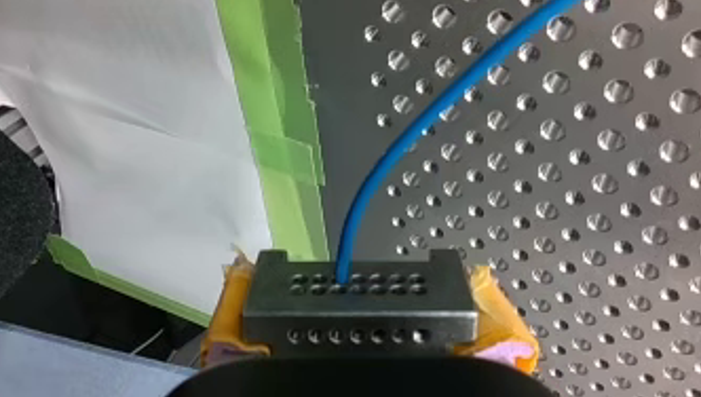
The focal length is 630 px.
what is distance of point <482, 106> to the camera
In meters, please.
In camera coordinates, point <482, 106> has a depth of 0.241 meters.
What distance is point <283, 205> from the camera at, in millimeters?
Point <283, 205> is at a depth of 350 millimeters.
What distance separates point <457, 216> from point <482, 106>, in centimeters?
Straight-line distance, point <457, 216> to point <482, 106>: 6.3 centimeters.
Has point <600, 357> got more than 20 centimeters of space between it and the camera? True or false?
true
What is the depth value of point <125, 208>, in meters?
The estimated depth of point <125, 208> from the camera is 0.474 meters.
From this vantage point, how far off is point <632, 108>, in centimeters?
The range from the camera to point <632, 108> is 21.2 centimeters.
